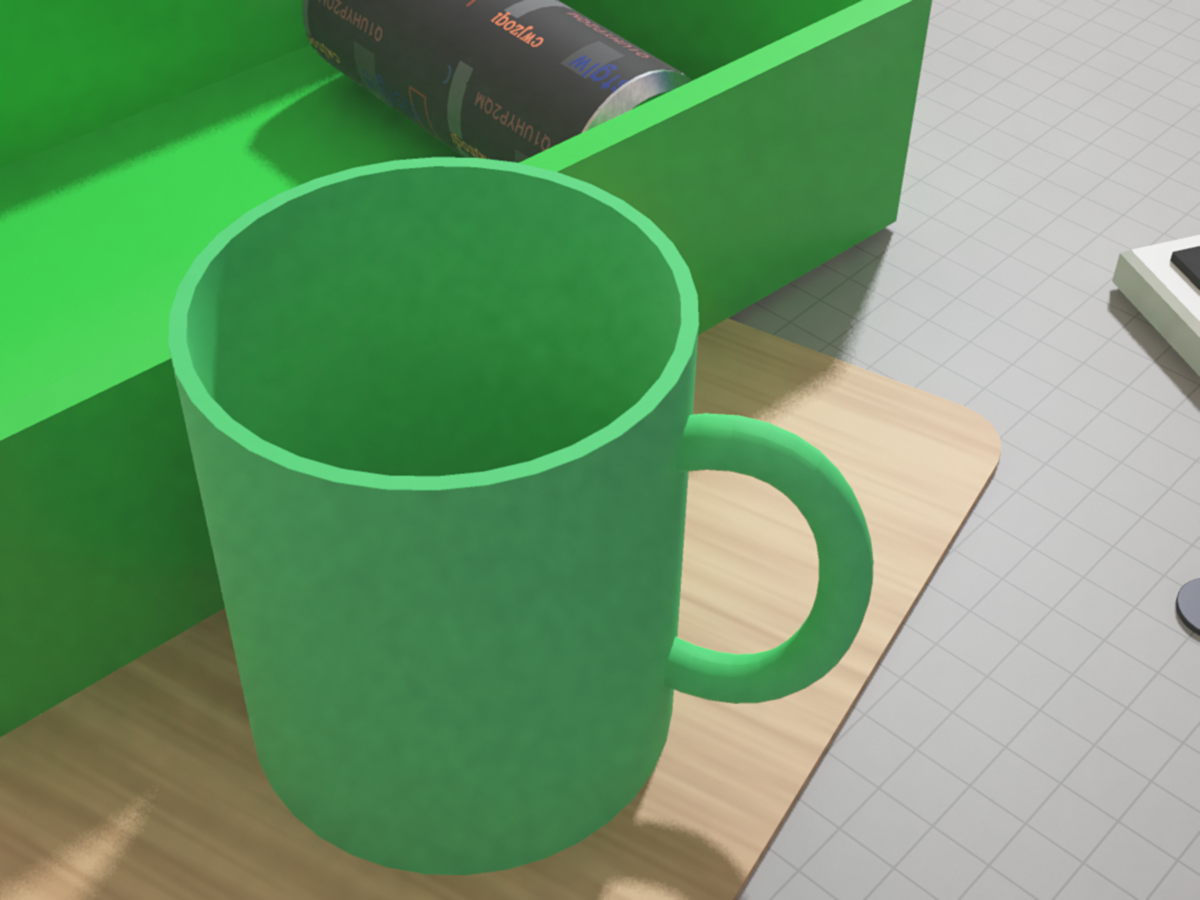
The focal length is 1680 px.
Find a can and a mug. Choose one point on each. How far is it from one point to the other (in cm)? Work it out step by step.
Can: at (488, 68), depth ≈ 46.5 cm
Mug: at (479, 593), depth ≈ 27.7 cm
Offset across the image ≈ 13.0 cm
Depth offset = 46.5 − 27.7 = 18.8 cm
Straight-line distance = √(offset across the image² + depth offset²) = √(13.0² + 18.8²) = 22.9 cm
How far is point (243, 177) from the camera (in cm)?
50.3
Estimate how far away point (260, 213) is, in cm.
31.1
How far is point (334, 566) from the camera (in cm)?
27.5
